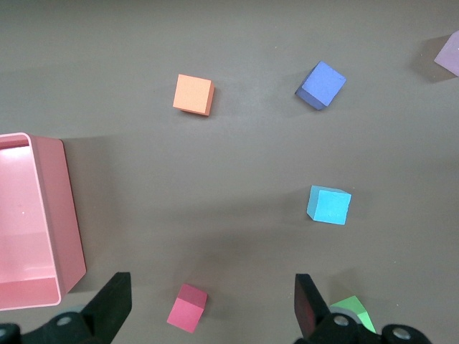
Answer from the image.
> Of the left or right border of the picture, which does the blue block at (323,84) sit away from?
Left
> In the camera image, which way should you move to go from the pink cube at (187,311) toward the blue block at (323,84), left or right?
Right
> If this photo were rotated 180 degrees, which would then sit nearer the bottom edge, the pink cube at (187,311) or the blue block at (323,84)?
The blue block
